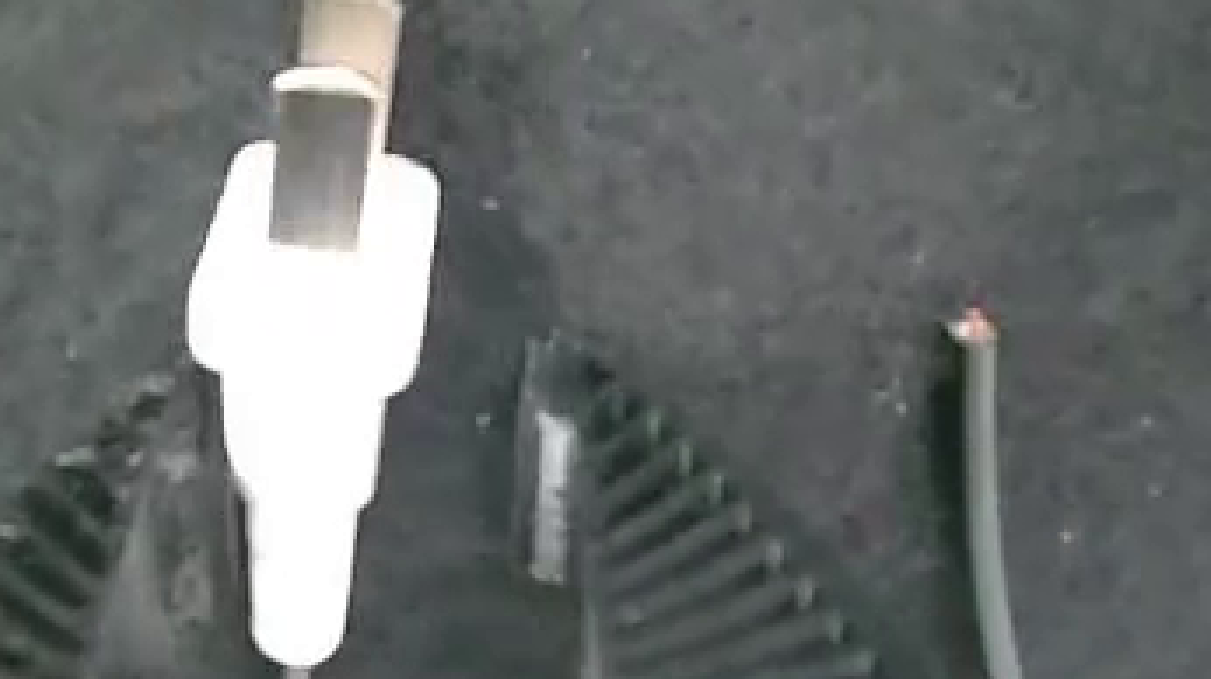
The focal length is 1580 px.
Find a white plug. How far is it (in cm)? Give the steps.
Position in the image: (309, 292)
Opposite edges: (190, 288), (419, 351)
Span in pixels = √((419 - 190)² + (351 - 288)²) = 238 px
True span ≈ 1.6 cm
Depth = focal length · true span / span in pixels = 1580 · 1.6 / 238 = 10.6 cm
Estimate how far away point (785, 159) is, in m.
0.12
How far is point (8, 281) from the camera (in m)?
0.12
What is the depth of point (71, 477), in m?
0.11
